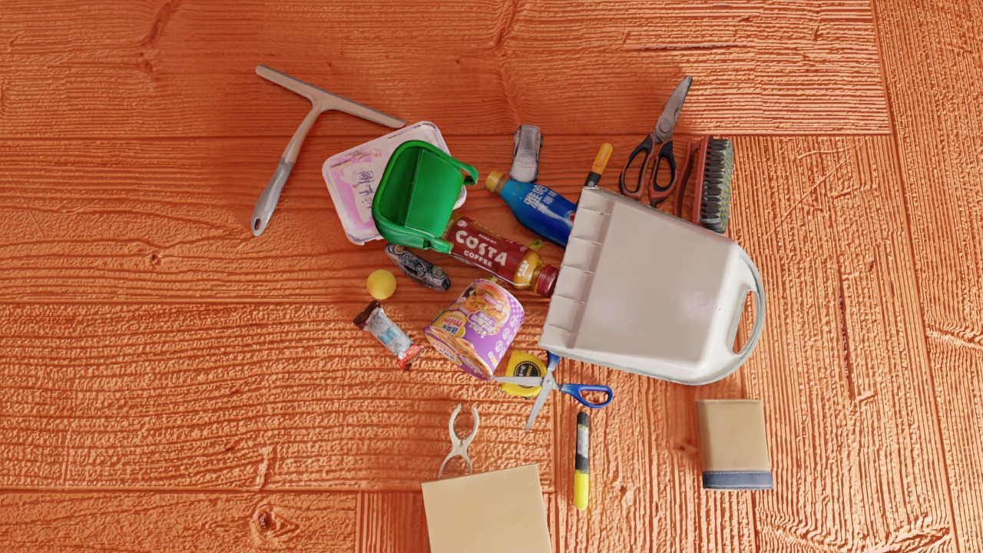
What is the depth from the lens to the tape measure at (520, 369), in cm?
93.0
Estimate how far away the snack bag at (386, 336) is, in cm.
94.8
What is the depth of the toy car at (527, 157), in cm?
100.7
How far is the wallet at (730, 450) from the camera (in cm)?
90.3
